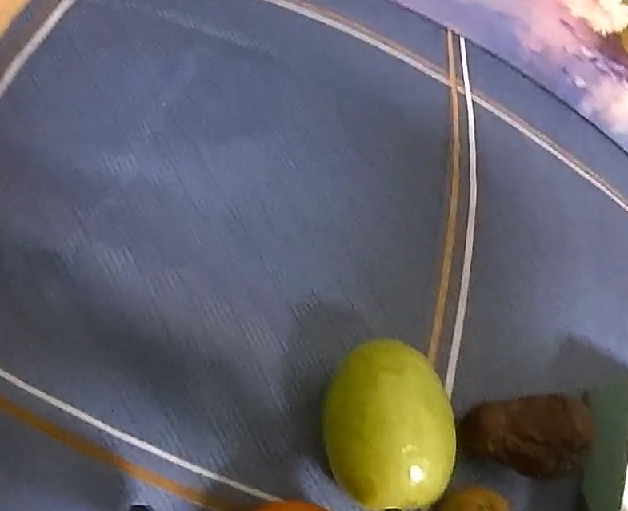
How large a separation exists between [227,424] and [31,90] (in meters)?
0.148

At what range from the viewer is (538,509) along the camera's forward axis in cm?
16.2

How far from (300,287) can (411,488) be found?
0.074m

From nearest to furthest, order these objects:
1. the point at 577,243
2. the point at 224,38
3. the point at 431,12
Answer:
1. the point at 224,38
2. the point at 577,243
3. the point at 431,12

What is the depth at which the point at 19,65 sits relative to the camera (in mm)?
168

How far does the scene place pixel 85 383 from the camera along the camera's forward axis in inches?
4.93

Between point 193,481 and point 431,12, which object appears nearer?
point 193,481

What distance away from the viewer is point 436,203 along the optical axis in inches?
7.97

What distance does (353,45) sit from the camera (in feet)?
0.778

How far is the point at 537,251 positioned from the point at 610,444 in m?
0.093

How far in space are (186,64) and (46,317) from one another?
12.0 centimetres

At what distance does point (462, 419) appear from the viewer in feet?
0.543

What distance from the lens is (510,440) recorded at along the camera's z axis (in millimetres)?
151

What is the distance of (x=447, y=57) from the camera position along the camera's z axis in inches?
10.57

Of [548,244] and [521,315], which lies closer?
[521,315]

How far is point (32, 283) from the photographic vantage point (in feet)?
0.434

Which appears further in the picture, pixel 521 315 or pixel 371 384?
pixel 521 315

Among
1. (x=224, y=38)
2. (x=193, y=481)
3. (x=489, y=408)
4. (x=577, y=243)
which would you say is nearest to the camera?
(x=193, y=481)

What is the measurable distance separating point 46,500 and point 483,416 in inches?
5.57

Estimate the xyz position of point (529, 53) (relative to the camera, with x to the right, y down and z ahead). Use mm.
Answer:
(143, -143, 290)

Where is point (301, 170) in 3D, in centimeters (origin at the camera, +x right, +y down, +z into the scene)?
(-0.4, -3.3, 18.5)

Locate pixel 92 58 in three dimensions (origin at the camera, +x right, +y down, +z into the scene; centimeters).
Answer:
(-8.7, -8.8, 18.0)

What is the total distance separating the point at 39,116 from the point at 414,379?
0.158m
